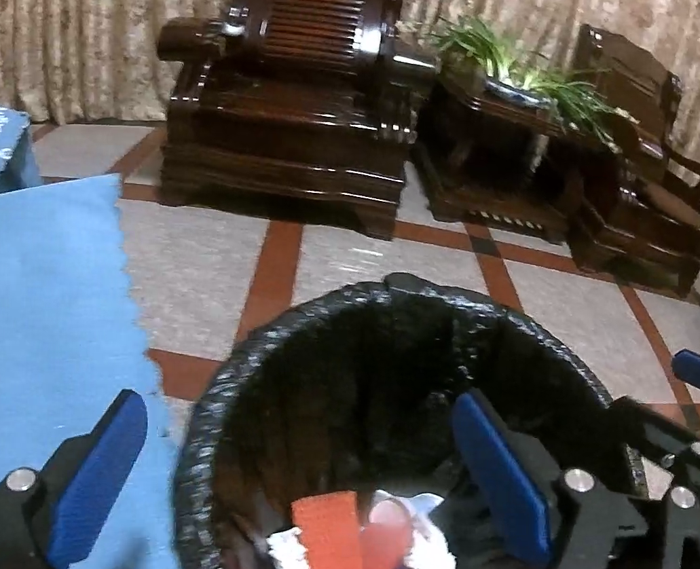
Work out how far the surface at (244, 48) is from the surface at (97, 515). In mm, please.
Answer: 1751
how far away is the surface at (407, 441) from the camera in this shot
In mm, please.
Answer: 413
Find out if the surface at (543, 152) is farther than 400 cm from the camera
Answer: No
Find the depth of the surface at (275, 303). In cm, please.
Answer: 106.0
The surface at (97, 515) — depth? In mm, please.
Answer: 73
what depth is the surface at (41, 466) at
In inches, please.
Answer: 7.7
